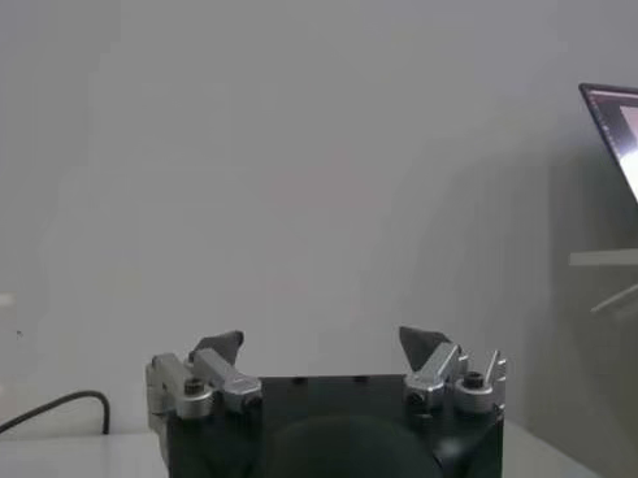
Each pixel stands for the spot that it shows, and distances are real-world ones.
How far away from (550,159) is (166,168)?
56.2 centimetres

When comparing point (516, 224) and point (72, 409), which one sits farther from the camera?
point (516, 224)

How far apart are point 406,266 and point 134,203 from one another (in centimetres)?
37.4

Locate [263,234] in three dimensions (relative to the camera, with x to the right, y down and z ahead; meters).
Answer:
(-0.075, -0.006, 0.573)

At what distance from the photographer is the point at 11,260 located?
0.515 metres

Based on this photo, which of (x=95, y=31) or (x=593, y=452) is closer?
(x=95, y=31)

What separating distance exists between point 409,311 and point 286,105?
332 mm

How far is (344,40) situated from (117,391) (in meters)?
0.559

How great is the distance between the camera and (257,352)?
0.562m

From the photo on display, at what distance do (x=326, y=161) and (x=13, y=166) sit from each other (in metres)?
0.396

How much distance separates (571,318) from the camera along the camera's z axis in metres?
0.649

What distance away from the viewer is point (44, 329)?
517 mm

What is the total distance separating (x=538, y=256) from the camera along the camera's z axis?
64.5cm

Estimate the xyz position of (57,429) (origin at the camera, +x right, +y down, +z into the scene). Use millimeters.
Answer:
(-324, 236, 515)

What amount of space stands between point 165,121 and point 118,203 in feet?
0.401

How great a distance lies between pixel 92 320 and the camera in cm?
52.8

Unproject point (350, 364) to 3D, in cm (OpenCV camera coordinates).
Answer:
(4.2, 17.1, 58.4)

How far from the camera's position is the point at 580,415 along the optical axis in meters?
0.641

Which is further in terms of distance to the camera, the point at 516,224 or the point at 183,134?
the point at 516,224

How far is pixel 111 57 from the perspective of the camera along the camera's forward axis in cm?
54.8

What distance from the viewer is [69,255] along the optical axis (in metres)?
0.527
